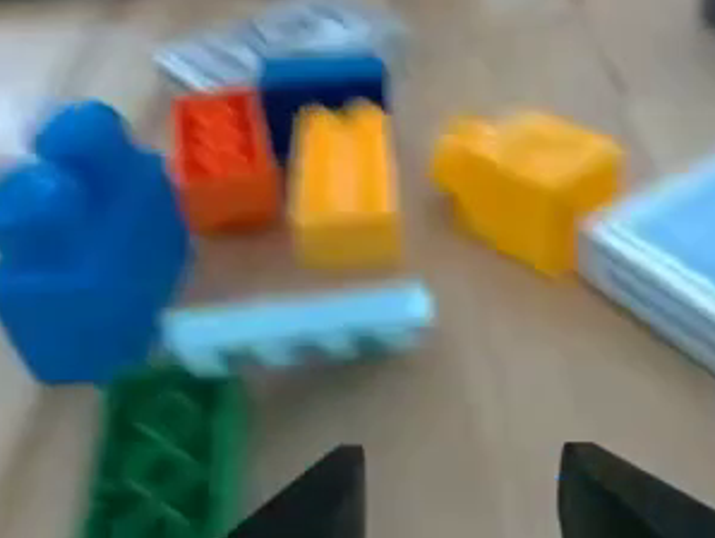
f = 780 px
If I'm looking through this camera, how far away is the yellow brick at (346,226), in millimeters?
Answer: Depth: 235 mm.
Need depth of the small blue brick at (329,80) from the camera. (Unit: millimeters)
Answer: About 275 mm.
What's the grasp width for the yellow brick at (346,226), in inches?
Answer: That'd be about 1.3 in.
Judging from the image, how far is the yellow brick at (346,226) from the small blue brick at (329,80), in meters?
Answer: Estimated: 0.071 m.
